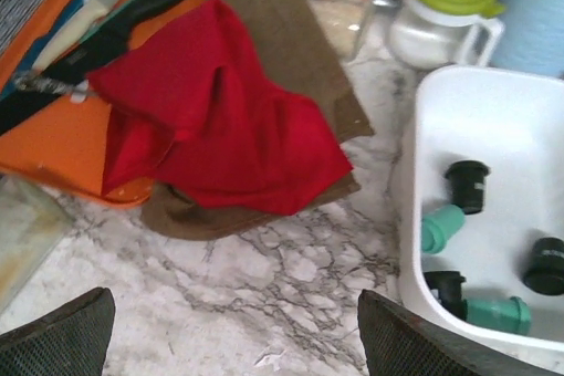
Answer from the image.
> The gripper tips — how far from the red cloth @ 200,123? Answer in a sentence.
The separation between the fingertips and the red cloth @ 200,123 measures 16.6 centimeters.
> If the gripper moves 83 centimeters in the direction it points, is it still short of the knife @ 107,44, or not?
No.
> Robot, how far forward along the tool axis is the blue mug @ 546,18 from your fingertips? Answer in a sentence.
Along the tool axis, the blue mug @ 546,18 sits beyond the tool tip by 33.5 centimeters.
